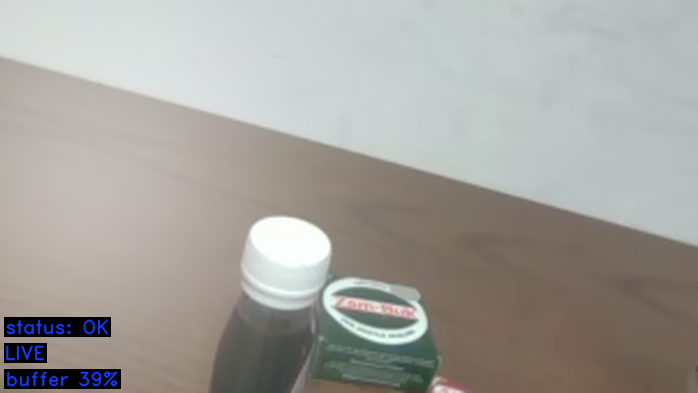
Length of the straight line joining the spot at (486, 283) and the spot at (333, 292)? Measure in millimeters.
145
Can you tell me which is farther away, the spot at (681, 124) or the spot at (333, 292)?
spot at (681, 124)
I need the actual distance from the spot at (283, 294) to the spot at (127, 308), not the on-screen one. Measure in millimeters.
163
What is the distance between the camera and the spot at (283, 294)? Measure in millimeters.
251
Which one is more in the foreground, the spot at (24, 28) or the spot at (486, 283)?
spot at (486, 283)
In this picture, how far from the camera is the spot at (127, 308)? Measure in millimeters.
383
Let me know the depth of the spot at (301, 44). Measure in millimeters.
601
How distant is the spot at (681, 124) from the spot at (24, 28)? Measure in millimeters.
530
